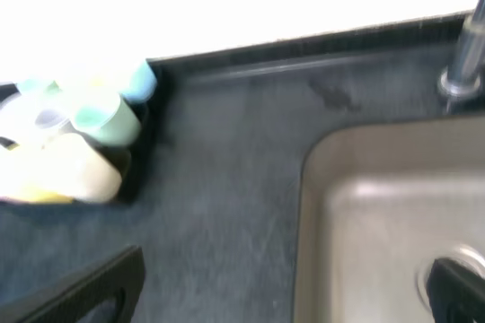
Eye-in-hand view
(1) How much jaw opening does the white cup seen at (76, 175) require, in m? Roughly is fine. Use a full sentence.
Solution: The real width of the white cup seen at (76, 175) is roughly 0.07 m.
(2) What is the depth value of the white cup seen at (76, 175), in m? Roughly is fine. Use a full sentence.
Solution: The white cup seen at (76, 175) has a depth from the camera of 0.36 m.
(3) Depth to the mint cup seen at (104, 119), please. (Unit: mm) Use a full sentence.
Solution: The mint cup seen at (104, 119) lies at roughly 402 mm from the camera.
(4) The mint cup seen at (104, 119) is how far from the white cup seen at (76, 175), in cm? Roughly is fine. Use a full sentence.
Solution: The mint cup seen at (104, 119) lies at a distance from the white cup seen at (76, 175) of about 9 cm.
